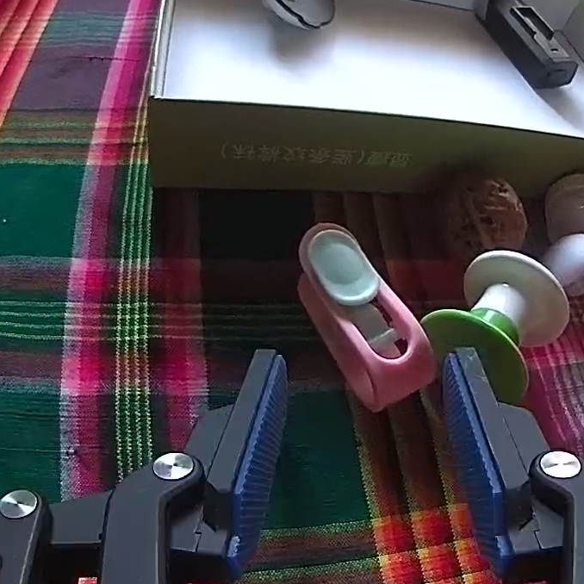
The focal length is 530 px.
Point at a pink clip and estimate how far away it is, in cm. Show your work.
Position in the image: (375, 341)
Endpoints: (313, 227), (406, 395)
Size in pixels = √((406 − 313)² + (395 − 227)²) = 192 px
Actual size ≈ 5.0 cm
Depth = focal length × actual size ÷ size in pixels = 530 × 5.0 ÷ 192 = 13.8 cm
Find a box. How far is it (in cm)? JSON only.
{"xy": [400, 96], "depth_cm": 21.8}
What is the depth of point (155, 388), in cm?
12.3
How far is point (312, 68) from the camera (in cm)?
21.3
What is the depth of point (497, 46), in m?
0.272
